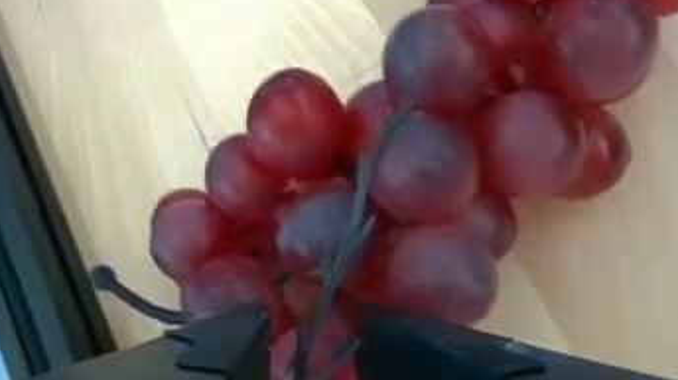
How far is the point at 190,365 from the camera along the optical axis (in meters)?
0.062

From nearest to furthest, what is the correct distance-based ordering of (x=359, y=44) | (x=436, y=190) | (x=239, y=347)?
(x=239, y=347)
(x=436, y=190)
(x=359, y=44)

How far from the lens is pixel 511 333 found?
0.140m

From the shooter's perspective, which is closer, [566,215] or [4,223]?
[566,215]

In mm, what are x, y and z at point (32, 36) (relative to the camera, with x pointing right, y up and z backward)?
(-99, 50, -197)

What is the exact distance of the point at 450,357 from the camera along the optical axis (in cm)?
6.9

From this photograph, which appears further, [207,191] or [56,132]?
[56,132]

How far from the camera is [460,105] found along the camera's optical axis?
0.373 feet

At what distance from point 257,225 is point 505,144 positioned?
5.1 cm

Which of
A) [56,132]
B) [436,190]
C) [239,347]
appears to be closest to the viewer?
[239,347]

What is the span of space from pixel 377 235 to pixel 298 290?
0.020 meters

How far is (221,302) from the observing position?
120 mm

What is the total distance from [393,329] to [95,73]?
14.0 centimetres

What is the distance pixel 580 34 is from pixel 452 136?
0.027m

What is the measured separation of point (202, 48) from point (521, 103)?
0.098m

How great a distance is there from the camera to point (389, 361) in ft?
0.279

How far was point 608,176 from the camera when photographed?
12.3 centimetres

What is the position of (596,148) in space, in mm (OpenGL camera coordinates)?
(44, 7, -119)

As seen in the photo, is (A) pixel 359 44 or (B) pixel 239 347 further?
(A) pixel 359 44

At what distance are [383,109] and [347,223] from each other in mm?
24

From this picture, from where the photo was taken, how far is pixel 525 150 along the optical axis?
11.0cm

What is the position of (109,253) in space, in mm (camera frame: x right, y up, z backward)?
(-65, -18, -174)

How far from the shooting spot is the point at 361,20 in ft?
0.538
